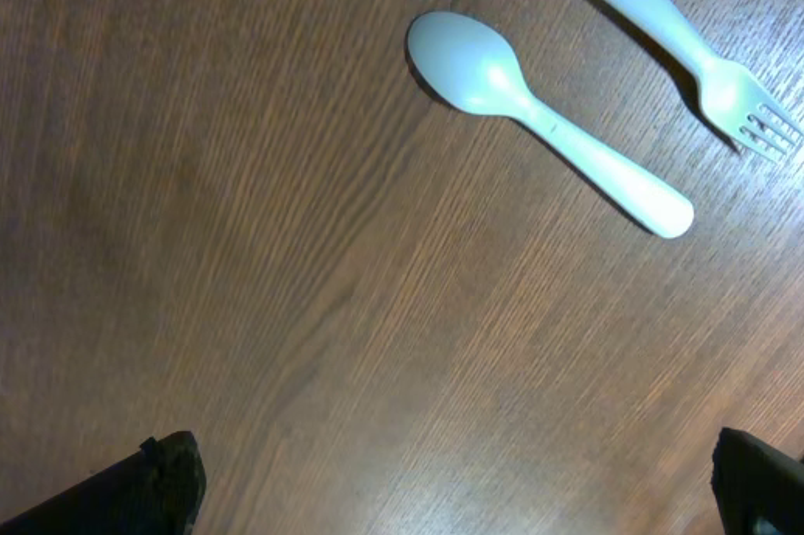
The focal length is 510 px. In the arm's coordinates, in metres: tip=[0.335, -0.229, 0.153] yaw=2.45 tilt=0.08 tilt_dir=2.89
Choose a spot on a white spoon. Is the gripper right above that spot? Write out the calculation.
White spoon: pixel (466, 59)
Spot straight below the gripper: (422, 219)
Offset right in the picture ≈ 0.019 m
Offset up in the picture ≈ 0.071 m
Picture right, in the arm's axes = (cos(yaw), sin(yaw)) = (cos(2.45), sin(2.45)) = (-0.770, 0.638)
Picture up, in the arm's axes = (-sin(yaw), cos(yaw)) = (-0.638, -0.770)
Move = offset right × picture right + offset up × picture up = 0.019 × (-0.770, 0.638) + 0.071 × (-0.638, -0.770) = (-0.060, -0.043) m
Goal = tip + move = (0.335, -0.229) + (-0.060, -0.043) = (0.275, -0.272) m
Length of the move = √((-0.060)² + (-0.043)²) = 0.074 m
Lined up (within 0.02 m)? 0.074 ≥ 0.02, so no
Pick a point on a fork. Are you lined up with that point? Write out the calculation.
Fork: pixel (738, 104)
Spot straight below the gripper: (422, 219)
Offset right in the picture ≈ 0.143 m
Offset up in the picture ≈ 0.055 m
Picture right, in the arm's axes = (cos(yaw), sin(yaw)) = (cos(2.45), sin(2.45)) = (-0.770, 0.638)
Picture up, in the arm's axes = (-sin(yaw), cos(yaw)) = (-0.638, -0.770)
Move = offset right × picture right + offset up × picture up = 0.143 × (-0.770, 0.638) + 0.055 × (-0.638, -0.770) = (-0.145, 0.049) m
Goal = tip + move = (0.335, -0.229) + (-0.145, 0.049) = (0.190, -0.180) m
Length of the move = √((-0.145)² + 0.049²) = 0.153 m
Lined up (within 0.02 m)? 0.153 ≥ 0.02, so no
